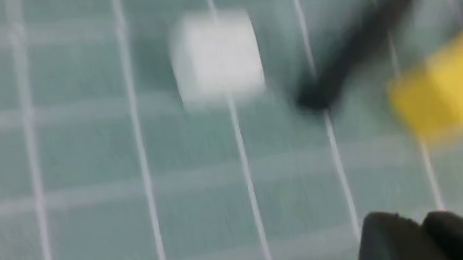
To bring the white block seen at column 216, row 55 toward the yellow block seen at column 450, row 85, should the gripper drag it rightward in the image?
yes

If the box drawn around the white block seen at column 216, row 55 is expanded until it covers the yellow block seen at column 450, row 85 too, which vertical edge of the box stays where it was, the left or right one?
left

